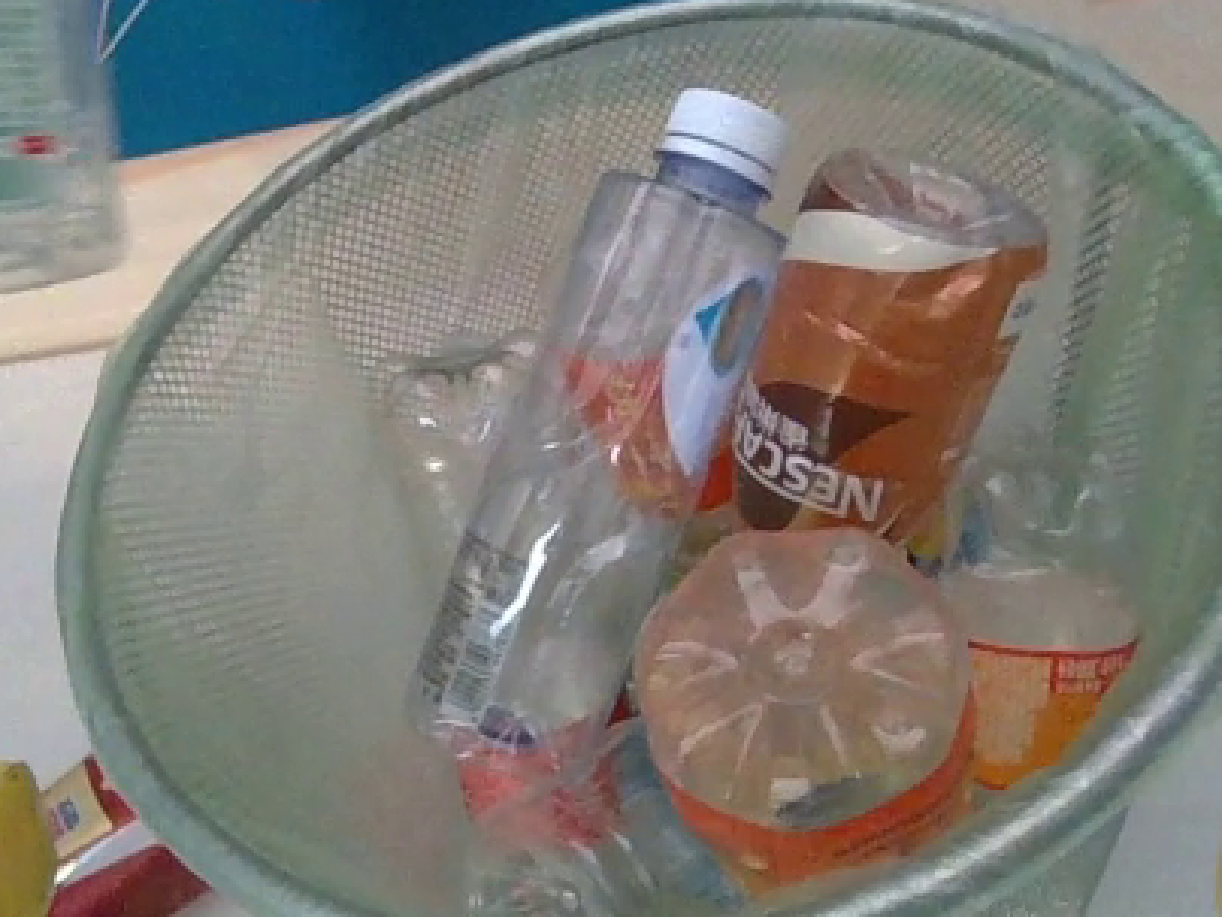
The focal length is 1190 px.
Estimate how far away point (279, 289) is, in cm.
32.8
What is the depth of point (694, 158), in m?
0.30
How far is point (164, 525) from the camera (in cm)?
28.2
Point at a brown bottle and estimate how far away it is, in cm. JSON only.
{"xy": [914, 264], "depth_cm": 25.8}
